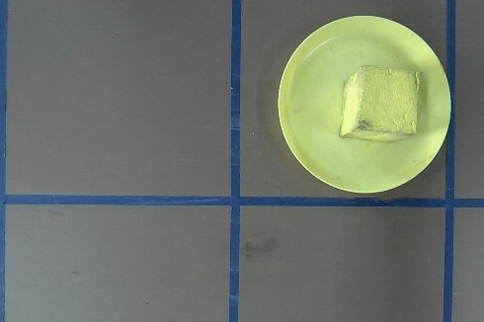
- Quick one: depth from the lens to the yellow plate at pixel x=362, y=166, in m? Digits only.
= 0.492
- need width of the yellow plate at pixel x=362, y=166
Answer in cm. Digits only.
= 18.3
